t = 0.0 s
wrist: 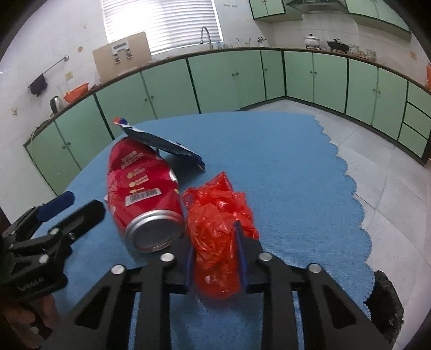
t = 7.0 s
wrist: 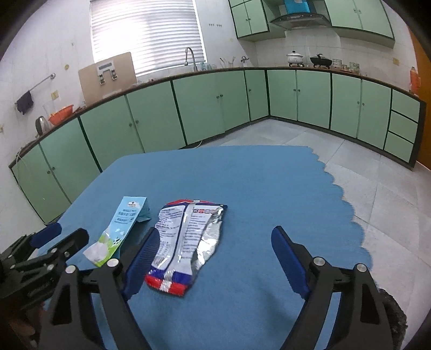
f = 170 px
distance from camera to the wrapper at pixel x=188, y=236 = 7.1 inches.
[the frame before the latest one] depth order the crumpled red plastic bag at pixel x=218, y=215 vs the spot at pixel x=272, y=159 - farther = The spot at pixel x=272, y=159.
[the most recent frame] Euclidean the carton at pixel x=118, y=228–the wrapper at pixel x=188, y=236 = 4.0 inches.
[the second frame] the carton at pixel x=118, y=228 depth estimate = 7.4 inches.
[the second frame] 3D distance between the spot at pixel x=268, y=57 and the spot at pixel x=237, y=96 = 52.0 inches.
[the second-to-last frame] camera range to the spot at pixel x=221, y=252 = 3.6 inches.
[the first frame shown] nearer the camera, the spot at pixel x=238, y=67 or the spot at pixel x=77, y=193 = The spot at pixel x=77, y=193.
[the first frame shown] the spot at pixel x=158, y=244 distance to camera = 5.0 inches.
